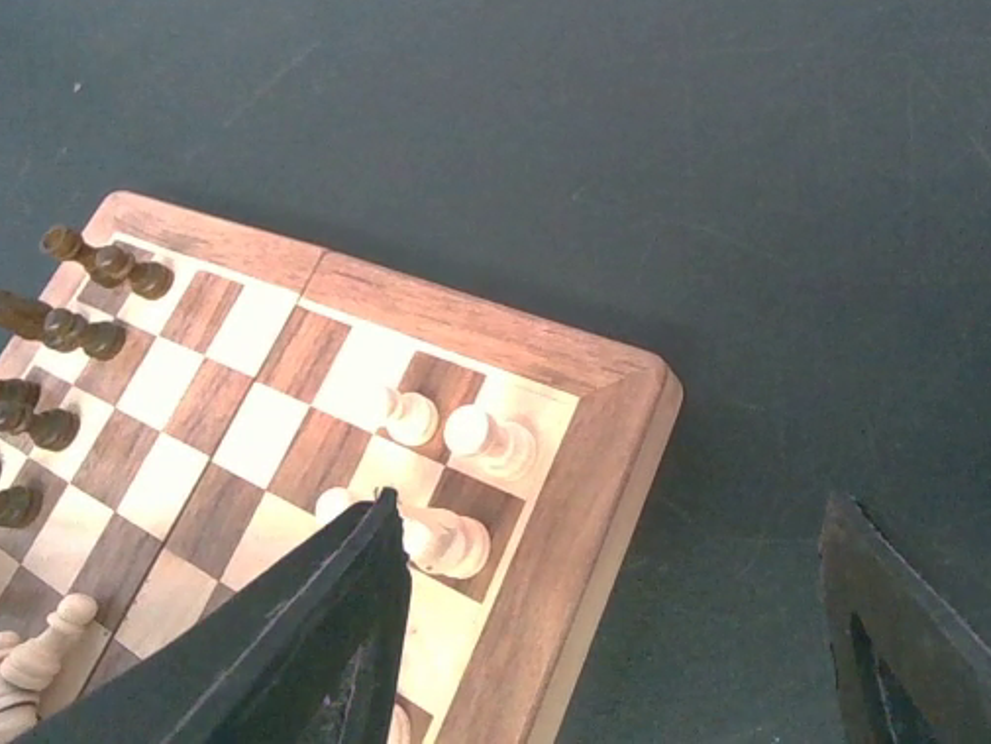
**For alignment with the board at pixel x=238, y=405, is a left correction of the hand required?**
Yes.

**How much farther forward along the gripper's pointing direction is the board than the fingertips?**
0.151 meters.

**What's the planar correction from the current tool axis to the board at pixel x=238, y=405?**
0.131 meters to the left, then 0.089 meters down.

